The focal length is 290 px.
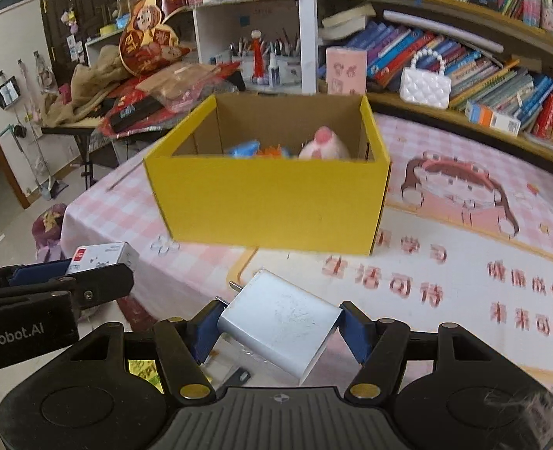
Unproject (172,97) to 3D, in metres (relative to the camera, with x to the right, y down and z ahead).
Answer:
(-0.278, -0.345, 0.692)

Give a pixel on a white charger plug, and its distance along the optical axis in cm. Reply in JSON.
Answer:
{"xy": [280, 322], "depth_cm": 12.3}

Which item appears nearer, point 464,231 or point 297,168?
point 297,168

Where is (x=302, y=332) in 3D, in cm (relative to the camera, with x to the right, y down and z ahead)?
(1.1, 4.6, 11.9)

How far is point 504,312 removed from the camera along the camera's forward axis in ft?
0.797

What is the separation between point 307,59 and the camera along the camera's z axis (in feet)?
2.176

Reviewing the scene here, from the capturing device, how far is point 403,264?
30.8 cm

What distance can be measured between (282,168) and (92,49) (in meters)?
1.516

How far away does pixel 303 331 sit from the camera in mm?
120

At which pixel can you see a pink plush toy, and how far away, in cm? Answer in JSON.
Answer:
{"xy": [323, 145], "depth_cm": 35.8}

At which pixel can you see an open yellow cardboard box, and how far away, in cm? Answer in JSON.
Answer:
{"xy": [267, 202], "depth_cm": 29.0}

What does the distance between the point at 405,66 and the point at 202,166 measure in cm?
62.9

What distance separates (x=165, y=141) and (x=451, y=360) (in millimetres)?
329

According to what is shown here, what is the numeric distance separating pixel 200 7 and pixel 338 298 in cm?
99.1

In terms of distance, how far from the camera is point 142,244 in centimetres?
35.6

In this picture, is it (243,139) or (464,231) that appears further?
(243,139)

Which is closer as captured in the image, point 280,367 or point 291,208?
point 280,367

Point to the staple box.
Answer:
(104, 258)

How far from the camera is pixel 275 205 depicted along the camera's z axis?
11.48 inches

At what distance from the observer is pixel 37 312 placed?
0.075 m

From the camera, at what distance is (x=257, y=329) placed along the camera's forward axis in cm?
12.1
